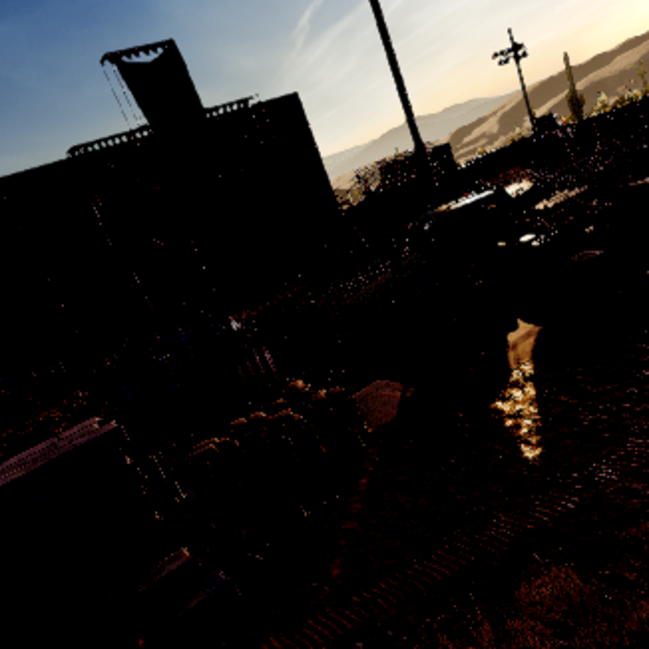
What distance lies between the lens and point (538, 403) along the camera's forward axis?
43.6 feet

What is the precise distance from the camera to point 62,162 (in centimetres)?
3858

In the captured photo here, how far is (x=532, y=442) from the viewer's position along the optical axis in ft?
38.5

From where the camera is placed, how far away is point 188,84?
132 feet

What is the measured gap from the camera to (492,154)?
67314mm

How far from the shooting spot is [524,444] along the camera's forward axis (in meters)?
11.8

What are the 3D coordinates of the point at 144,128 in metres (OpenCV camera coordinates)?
(-10.02, -10.85, 39.16)

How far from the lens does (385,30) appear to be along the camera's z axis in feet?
59.7

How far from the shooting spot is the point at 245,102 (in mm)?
44078

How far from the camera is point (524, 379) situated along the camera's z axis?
14798 millimetres
